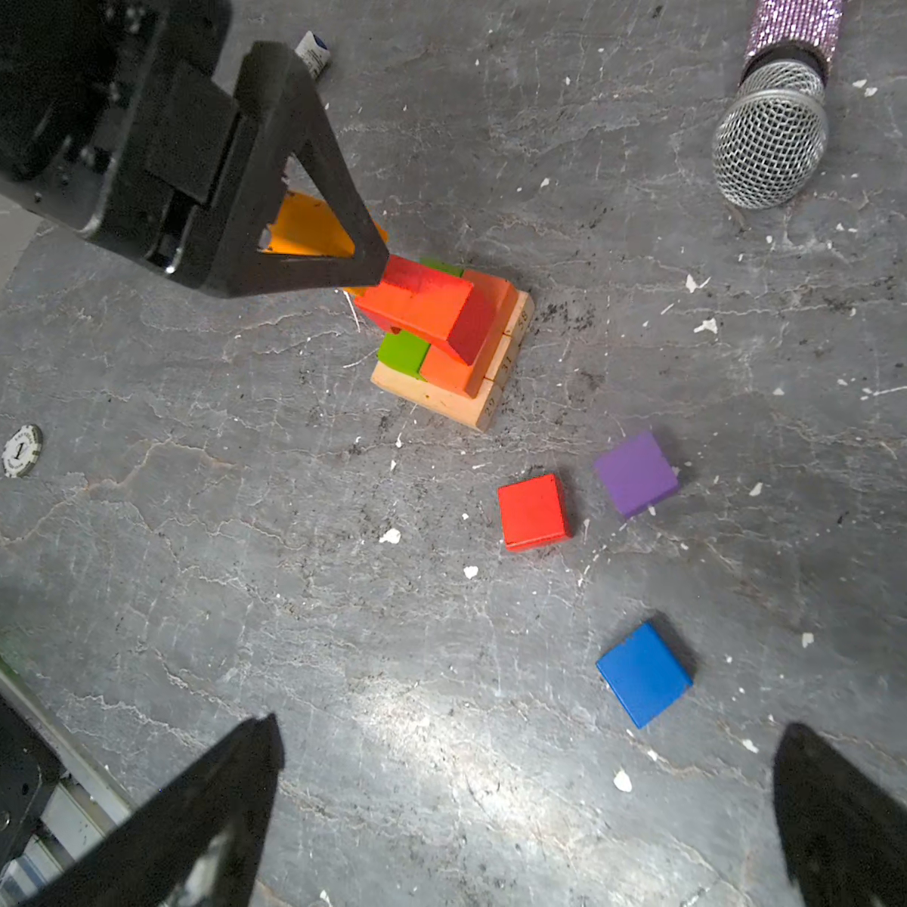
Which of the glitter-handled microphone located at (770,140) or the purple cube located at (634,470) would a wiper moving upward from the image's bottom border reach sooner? the purple cube
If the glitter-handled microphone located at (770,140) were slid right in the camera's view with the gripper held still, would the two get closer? no
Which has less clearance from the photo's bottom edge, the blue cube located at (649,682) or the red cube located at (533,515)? the blue cube
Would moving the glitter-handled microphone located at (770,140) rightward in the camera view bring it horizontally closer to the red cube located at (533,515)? no
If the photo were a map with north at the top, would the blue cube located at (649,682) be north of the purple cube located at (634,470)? no
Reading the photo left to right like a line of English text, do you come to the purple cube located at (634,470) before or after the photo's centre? after
